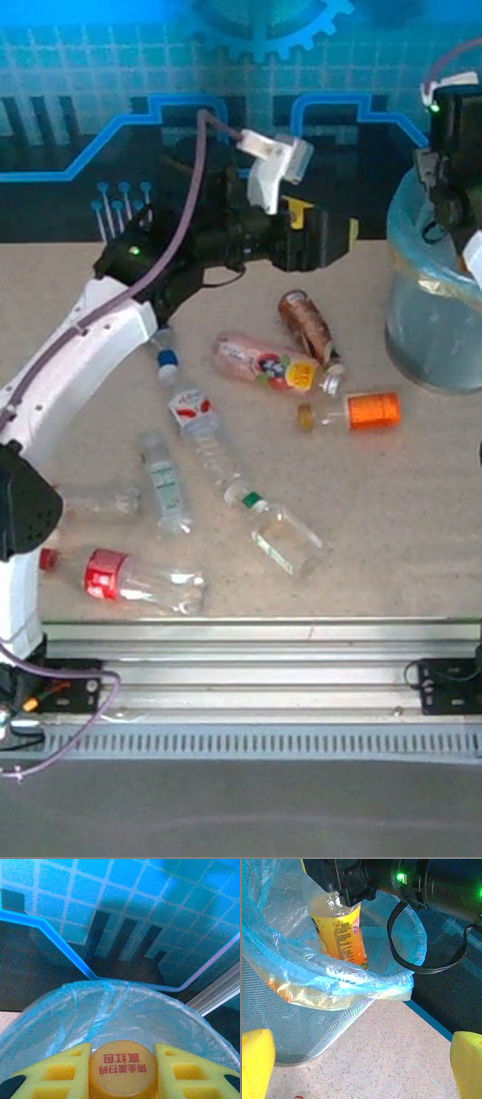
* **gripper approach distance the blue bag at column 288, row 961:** 146 mm.
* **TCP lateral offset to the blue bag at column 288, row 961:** 70 mm to the left.
